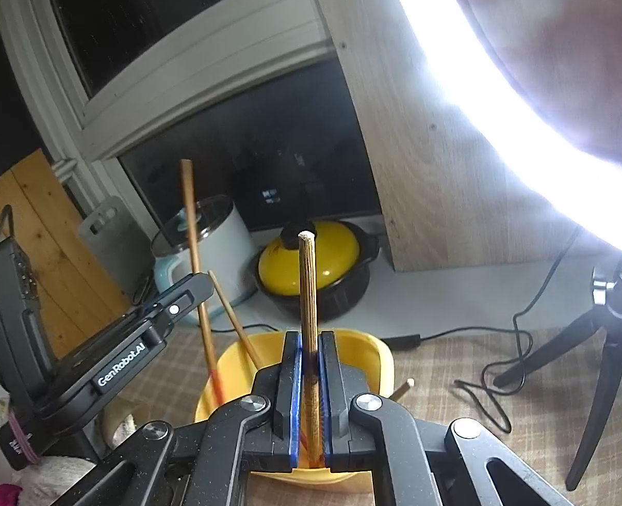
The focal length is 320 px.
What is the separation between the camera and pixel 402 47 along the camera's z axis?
30.0 centimetres

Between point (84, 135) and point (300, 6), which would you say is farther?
point (84, 135)

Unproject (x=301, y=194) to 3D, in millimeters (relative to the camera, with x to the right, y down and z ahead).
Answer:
(-18, -111, 600)

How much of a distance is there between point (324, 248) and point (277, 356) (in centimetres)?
18.6

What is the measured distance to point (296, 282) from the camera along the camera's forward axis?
400 millimetres

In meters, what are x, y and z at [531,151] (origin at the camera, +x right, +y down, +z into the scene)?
(0.112, -0.052, 0.127)

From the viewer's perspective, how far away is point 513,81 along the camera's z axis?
11.4cm

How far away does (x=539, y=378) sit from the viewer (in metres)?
0.255

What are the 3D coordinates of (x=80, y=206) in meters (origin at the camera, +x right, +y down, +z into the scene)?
(-0.577, -0.120, 0.637)

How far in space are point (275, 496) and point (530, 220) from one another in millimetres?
456

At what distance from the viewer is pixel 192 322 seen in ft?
1.651

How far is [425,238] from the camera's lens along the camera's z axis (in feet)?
1.399

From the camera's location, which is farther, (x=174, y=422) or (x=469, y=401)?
(x=174, y=422)

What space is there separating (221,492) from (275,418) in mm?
27

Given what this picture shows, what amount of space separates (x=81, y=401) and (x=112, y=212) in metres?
0.704

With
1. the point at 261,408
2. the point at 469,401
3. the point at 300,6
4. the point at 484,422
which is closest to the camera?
the point at 261,408

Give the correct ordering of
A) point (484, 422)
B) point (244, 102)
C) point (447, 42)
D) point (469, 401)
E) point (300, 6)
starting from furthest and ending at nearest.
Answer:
point (244, 102), point (300, 6), point (469, 401), point (484, 422), point (447, 42)

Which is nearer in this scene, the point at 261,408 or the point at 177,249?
the point at 261,408

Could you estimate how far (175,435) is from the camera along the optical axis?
0.216ft

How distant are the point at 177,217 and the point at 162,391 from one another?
0.323 m

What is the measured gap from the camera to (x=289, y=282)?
405 mm

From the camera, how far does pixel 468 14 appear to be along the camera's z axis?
0.351 ft

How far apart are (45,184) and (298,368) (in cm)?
73.4
